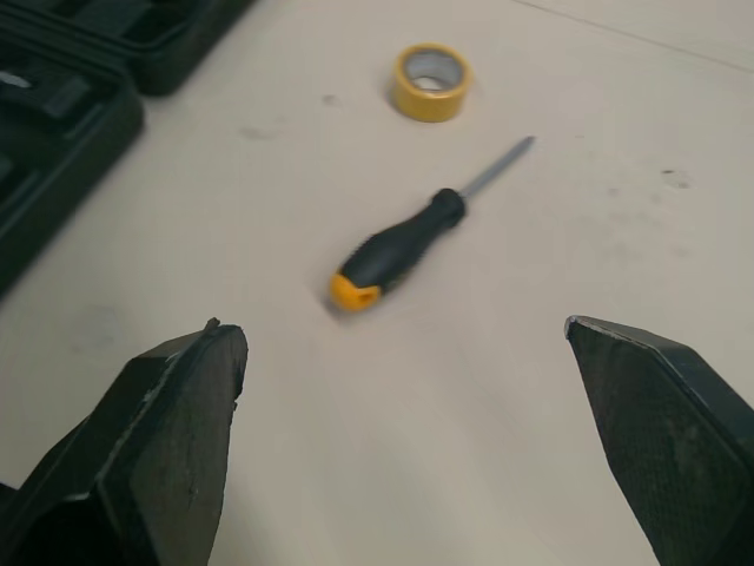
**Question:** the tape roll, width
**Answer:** 4.4 cm

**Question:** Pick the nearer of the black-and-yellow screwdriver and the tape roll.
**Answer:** The black-and-yellow screwdriver

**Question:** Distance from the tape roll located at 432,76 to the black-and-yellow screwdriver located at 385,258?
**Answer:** 14.2 cm

